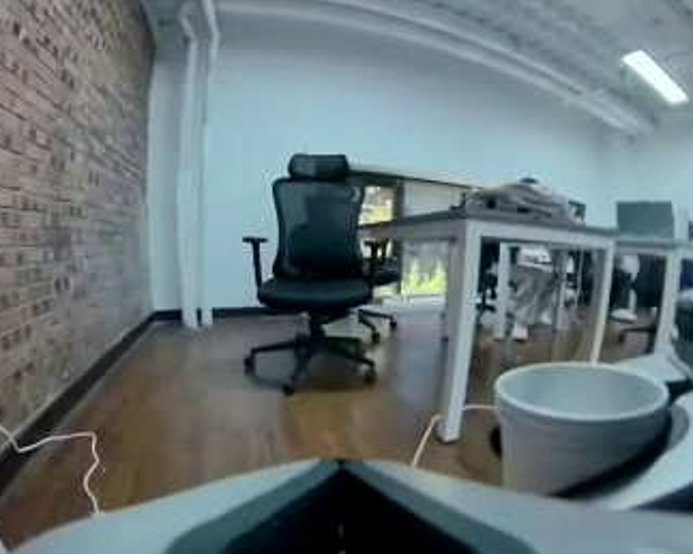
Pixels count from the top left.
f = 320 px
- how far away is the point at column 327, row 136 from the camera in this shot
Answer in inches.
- Roughly 98.1 in from the viewpoint.
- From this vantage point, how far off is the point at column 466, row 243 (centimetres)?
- 82.7 cm or so.
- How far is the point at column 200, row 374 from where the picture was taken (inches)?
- Maybe 50.9 in.
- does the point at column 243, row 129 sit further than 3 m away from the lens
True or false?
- false
